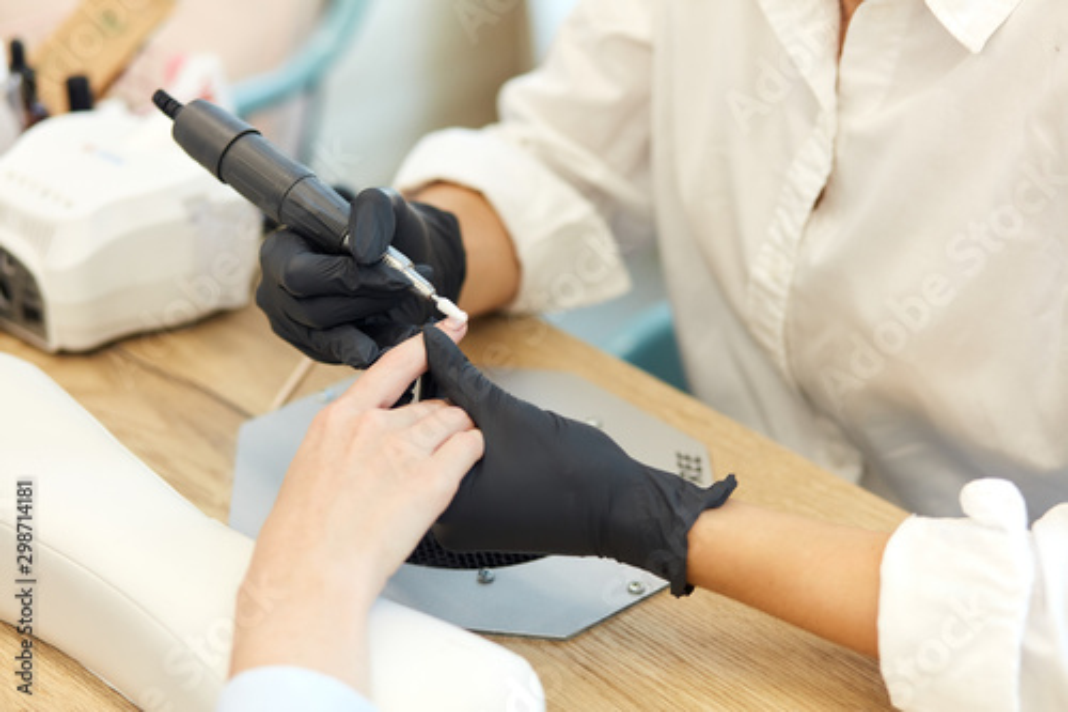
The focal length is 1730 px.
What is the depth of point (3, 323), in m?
1.05
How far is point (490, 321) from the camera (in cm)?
110.3
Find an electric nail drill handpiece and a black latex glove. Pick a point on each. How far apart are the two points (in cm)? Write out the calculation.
Electric nail drill handpiece: at (276, 184), depth ≈ 87.4 cm
Black latex glove: at (560, 484), depth ≈ 80.6 cm
Difference across the image ≈ 20.4 cm
Depth difference = 87.4 − 80.6 = 6.8 cm
Total distance = √(difference across the image² + depth difference²) = √(20.4² + 6.8²) = 21.5 cm
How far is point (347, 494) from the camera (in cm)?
77.9
